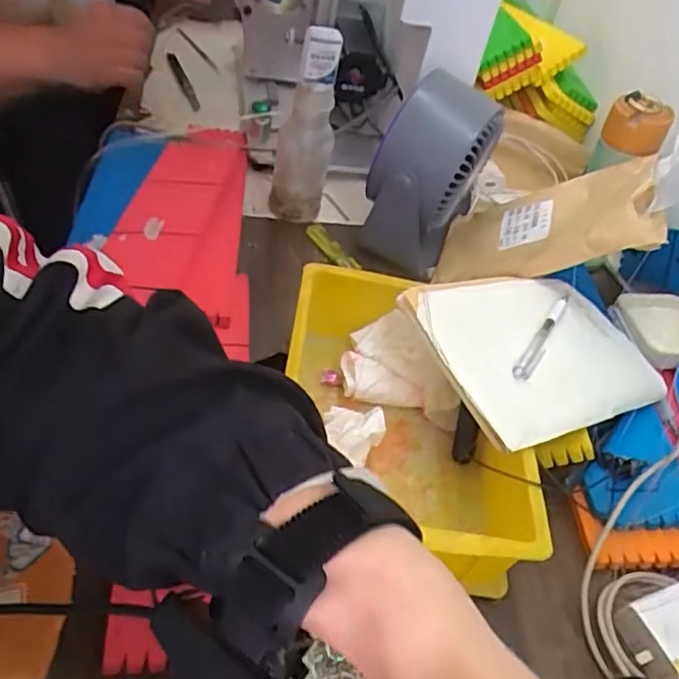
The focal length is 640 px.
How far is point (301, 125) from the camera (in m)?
0.64
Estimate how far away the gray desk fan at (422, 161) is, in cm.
65.7
